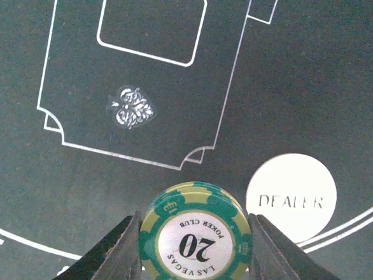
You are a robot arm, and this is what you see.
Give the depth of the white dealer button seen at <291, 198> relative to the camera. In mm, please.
about 128 millimetres

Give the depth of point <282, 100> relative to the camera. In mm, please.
about 124 millimetres

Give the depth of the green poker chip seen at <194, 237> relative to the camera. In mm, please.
about 82 millimetres

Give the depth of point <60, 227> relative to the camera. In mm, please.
about 125 millimetres

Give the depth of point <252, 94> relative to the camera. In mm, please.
about 122 millimetres

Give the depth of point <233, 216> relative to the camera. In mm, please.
about 81 millimetres

